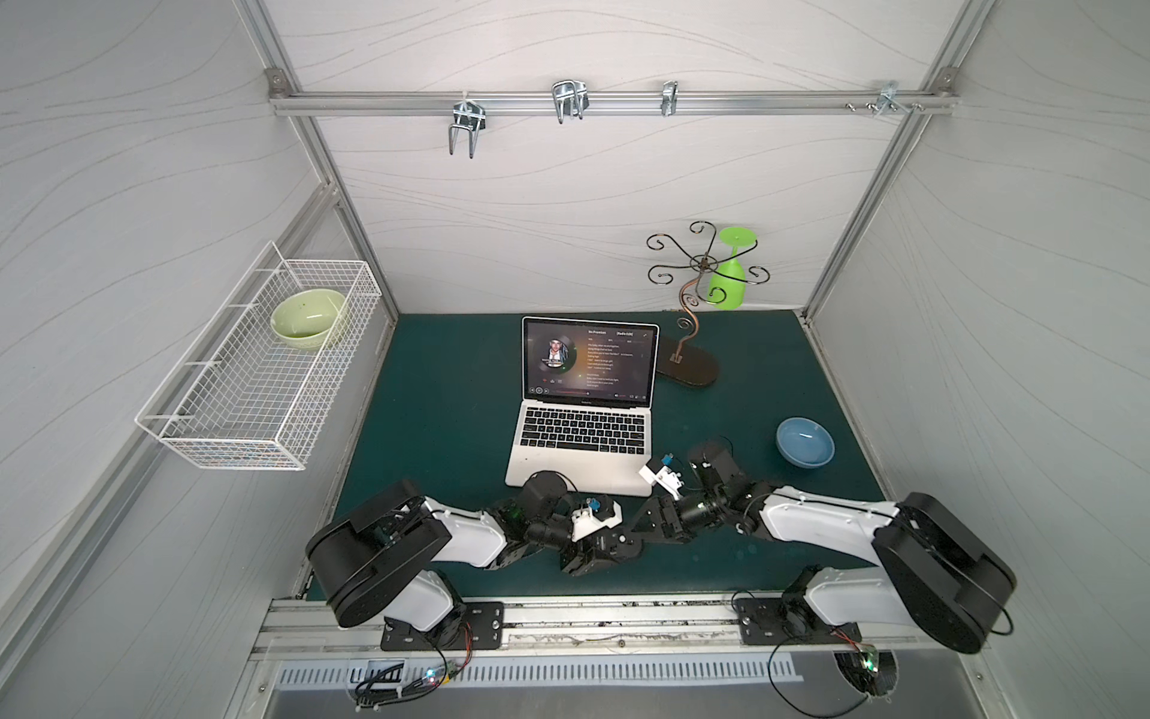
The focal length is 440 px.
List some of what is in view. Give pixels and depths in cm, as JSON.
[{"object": "white slotted cable duct", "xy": [605, 672], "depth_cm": 71.6}, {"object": "silver laptop", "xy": [588, 402], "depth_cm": 103.4}, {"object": "aluminium base rail", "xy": [698, 630], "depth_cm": 75.3}, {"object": "green plastic goblet", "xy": [728, 280], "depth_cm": 86.2}, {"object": "blue bowl", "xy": [805, 442], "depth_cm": 97.5}, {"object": "green ceramic bowl", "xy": [304, 319], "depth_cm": 74.8}]
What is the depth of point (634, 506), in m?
0.732
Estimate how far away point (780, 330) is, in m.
1.220
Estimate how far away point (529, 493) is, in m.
0.694
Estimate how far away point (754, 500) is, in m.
0.657
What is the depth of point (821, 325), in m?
1.268
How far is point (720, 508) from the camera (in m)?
0.702
